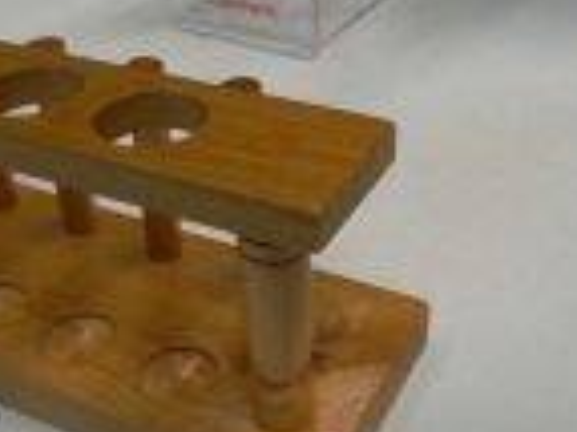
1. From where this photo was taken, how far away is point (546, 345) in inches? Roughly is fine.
9 inches
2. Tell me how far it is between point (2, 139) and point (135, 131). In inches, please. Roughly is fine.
1 inch
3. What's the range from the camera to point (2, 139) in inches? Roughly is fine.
7 inches
